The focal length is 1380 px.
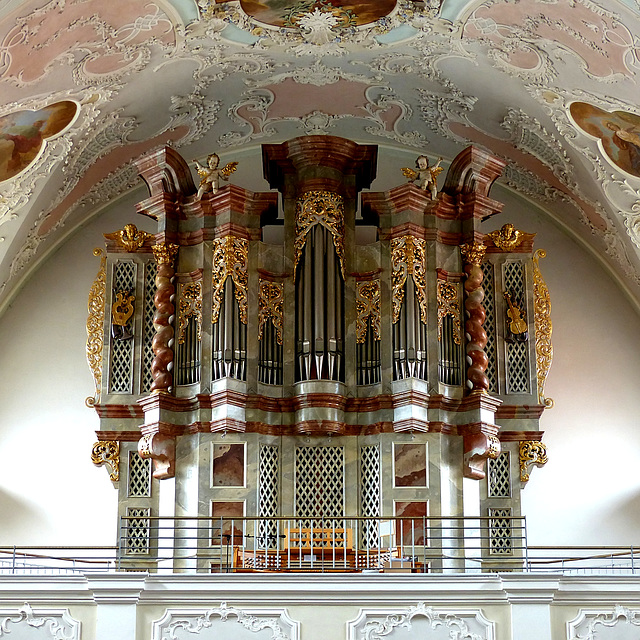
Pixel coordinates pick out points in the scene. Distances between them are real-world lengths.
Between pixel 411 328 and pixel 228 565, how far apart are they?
4.52m

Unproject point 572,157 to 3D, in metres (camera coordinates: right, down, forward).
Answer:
(3.82, -2.46, 20.89)

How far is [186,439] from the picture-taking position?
19953 mm

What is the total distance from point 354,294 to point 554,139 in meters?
3.82

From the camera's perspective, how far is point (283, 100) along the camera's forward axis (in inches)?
866

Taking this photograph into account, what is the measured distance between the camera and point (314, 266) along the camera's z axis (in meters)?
20.6

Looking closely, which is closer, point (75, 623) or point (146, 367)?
point (75, 623)

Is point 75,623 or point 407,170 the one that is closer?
point 75,623

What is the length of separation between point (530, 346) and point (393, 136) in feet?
14.7

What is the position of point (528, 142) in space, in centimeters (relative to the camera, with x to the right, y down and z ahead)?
(326, -278, 2158)

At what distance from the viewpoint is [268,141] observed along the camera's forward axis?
23359mm

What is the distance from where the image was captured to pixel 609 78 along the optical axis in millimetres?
18422

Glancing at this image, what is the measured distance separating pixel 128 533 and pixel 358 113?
7.70 meters

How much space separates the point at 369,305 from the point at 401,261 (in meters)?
0.81

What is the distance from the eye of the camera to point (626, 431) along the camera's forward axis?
2191 centimetres

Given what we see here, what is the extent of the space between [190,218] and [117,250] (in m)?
1.32

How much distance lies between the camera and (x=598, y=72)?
18.5 m

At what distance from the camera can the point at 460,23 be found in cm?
1892

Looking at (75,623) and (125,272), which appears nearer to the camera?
(75,623)

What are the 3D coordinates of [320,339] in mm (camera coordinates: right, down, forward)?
(7, 284, 20109)

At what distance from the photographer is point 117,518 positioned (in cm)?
2041
